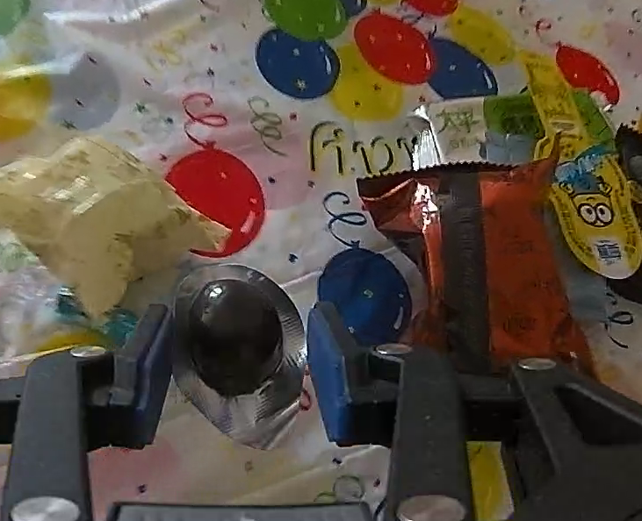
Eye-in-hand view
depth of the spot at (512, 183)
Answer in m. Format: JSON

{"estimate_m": 0.225}

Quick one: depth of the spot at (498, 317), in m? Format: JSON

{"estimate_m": 0.213}

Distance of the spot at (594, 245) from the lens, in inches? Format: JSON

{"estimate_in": 10.0}

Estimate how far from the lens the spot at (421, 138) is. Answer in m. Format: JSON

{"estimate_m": 0.290}

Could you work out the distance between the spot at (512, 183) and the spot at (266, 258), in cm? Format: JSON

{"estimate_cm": 9.8}

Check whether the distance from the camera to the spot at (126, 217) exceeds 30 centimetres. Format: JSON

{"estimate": false}

